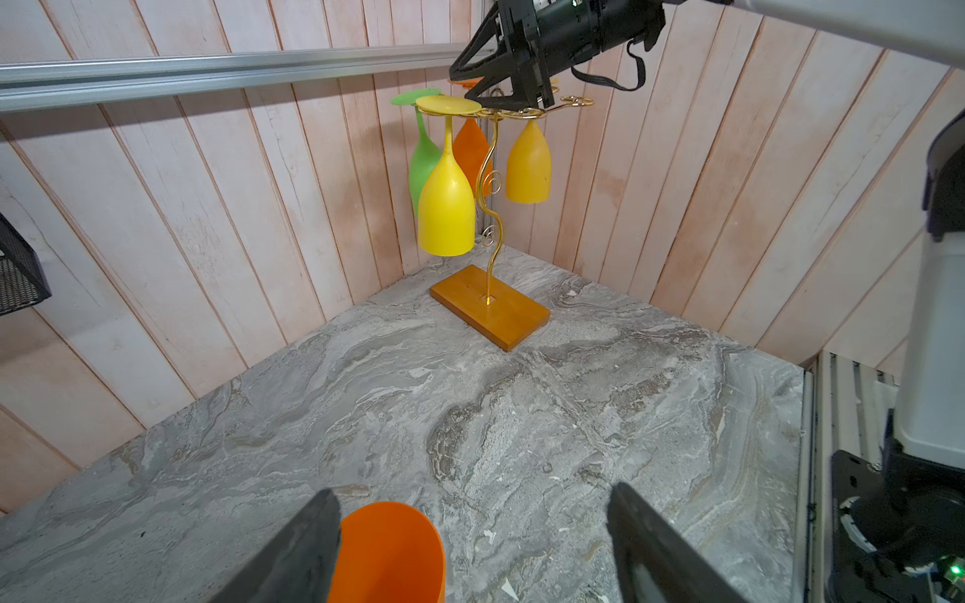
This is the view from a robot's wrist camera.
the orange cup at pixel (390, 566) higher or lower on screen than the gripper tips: lower
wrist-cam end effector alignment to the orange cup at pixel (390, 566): 6.1 cm to the left, 19.0 cm down
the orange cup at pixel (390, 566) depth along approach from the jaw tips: 8.8 cm
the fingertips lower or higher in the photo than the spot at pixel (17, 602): higher
